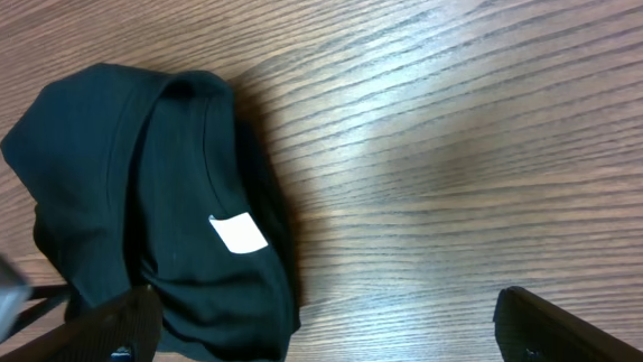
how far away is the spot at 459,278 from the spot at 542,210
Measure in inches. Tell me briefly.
Between the spot at 542,210 and the spot at 459,278, the distance is 2.9in.
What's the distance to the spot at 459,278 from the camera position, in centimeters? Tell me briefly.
In camera coordinates, the spot at 459,278 has a depth of 26.2cm.
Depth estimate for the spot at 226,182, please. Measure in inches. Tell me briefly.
The spot at 226,182 sits 8.6in from the camera.
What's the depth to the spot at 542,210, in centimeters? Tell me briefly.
Seen from the camera, the spot at 542,210 lies at a depth of 23.6cm.
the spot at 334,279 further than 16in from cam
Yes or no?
no
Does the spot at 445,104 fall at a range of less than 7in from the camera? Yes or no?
no
